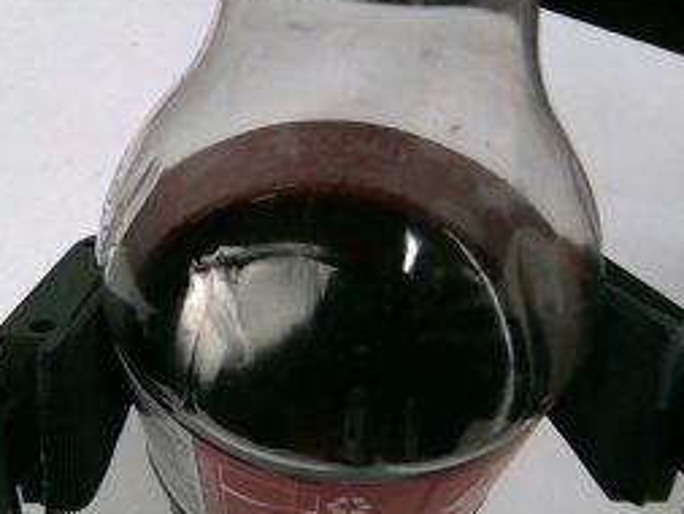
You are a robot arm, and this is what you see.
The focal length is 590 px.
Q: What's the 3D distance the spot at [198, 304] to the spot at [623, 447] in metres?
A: About 0.063 m apart.
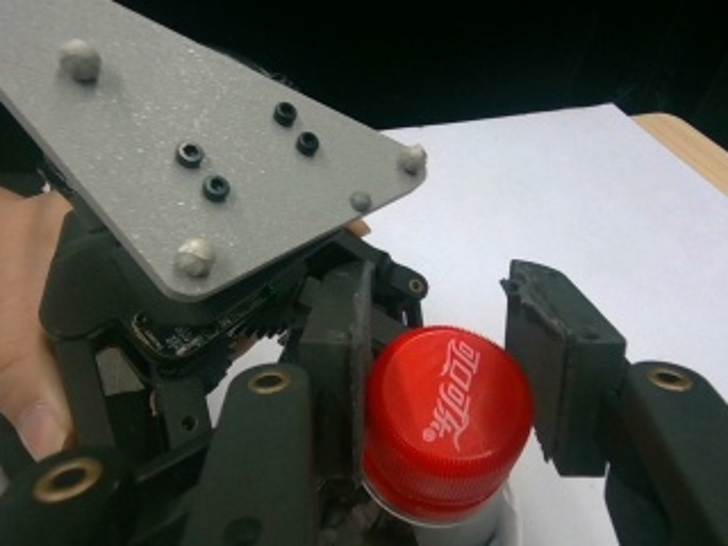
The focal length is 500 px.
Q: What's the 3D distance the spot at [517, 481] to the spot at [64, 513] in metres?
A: About 0.253 m apart.
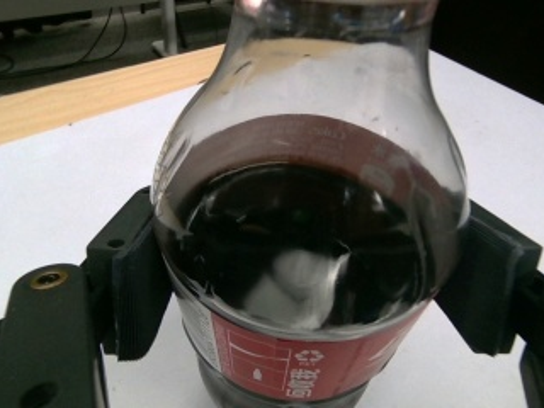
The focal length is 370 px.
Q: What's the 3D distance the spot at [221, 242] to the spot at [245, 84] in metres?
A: About 0.030 m apart.
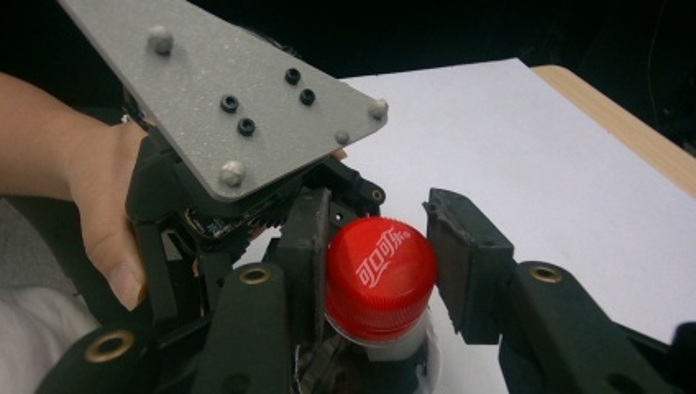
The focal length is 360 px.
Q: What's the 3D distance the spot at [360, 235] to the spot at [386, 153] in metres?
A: About 0.317 m apart.
